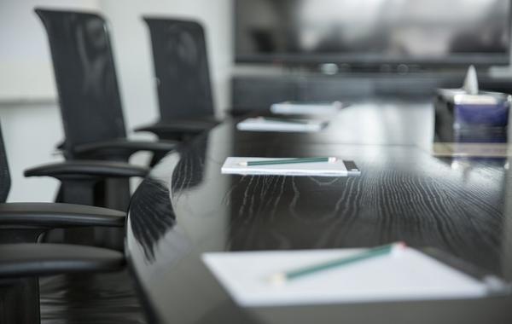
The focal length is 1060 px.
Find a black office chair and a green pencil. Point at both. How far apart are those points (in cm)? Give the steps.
Black office chair: pixel (91, 95), depth ~ 227.6 cm
Green pencil: pixel (332, 264), depth ~ 109.0 cm
Difference in the image plane ~ 49.9 cm
Depth difference = 227.6 - 109.0 = 118.6 cm
Total distance = sqrt(difference in the image plane**2 + depth difference**2) = sqrt(49.9**2 + 118.6**2) = 128.7 cm
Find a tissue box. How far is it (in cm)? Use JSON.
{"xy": [471, 116], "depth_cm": 198.4}
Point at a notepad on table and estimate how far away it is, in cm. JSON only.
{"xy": [338, 281], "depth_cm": 107.0}
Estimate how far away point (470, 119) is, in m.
1.990
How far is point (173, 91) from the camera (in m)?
3.023
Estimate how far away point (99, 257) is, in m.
1.222
